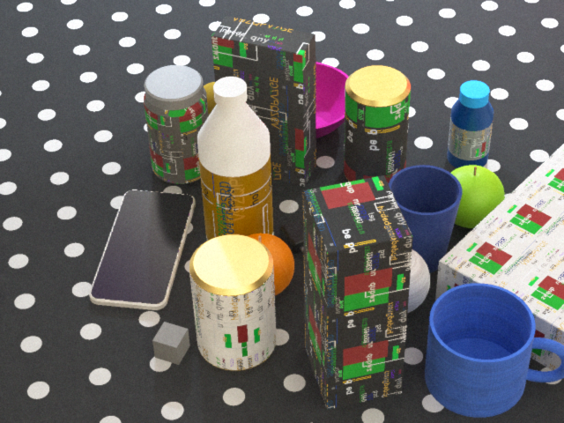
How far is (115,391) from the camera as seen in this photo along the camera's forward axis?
1104 mm

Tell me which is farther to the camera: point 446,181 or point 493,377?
point 446,181

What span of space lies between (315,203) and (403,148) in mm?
298

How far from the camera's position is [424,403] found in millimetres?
1086

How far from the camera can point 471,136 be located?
4.183ft

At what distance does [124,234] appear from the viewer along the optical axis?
123.8cm

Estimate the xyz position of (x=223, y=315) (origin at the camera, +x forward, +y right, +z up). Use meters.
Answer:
(1.061, -0.051, -0.090)

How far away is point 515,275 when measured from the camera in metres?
1.117

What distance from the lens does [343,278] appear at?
969mm

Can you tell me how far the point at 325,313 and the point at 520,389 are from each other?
20.3cm

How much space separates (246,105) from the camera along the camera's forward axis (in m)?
1.120

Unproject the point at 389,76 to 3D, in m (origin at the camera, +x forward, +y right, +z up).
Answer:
(1.233, 0.109, 0.137)

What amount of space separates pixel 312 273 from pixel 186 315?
19.1cm

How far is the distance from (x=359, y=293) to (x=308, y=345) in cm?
14.4

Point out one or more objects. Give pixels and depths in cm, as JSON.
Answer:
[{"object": "mug", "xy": [483, 336], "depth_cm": 113.0}, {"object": "cup", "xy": [427, 198], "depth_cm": 120.0}]

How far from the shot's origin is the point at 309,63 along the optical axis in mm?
1205

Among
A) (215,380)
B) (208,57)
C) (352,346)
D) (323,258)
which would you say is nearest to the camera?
(323,258)

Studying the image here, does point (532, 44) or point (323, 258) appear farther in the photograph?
point (532, 44)
